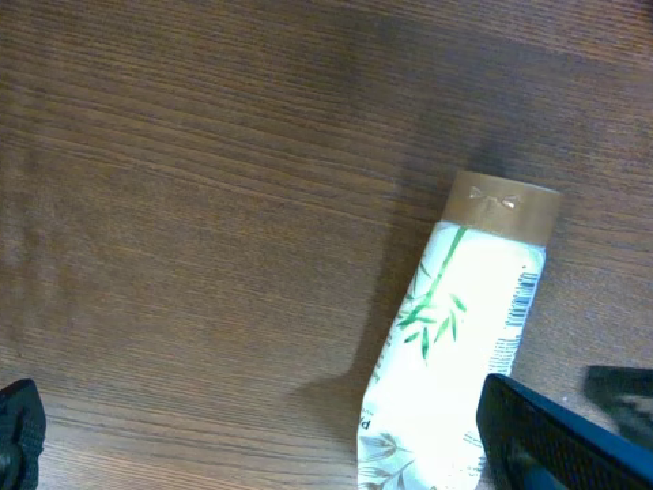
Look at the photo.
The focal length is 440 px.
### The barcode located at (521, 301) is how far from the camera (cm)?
20.1 centimetres

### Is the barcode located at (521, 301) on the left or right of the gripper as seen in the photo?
right

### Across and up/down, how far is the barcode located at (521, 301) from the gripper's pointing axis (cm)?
right by 11.9 centimetres, down by 3.9 centimetres

